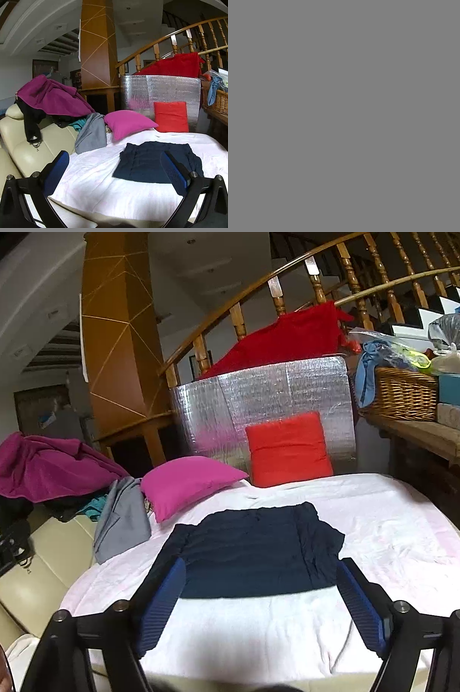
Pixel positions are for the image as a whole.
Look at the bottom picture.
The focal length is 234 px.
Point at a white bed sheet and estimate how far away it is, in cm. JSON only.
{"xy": [387, 542], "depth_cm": 54.7}
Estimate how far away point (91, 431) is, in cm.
404.9
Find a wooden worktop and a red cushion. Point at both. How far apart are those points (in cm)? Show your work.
Wooden worktop: pixel (455, 442), depth ~ 44.6 cm
Red cushion: pixel (289, 452), depth ~ 115.1 cm
Gap across the image ~ 37.9 cm
Depth gap = 115.1 - 44.6 = 70.5 cm
Total distance = sqrt(gap across the image**2 + depth gap**2) = sqrt(37.9**2 + 70.5**2) = 80.0 cm
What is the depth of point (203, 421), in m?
1.277
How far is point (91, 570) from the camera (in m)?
0.686
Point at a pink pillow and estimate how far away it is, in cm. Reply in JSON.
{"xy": [186, 482], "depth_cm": 86.6}
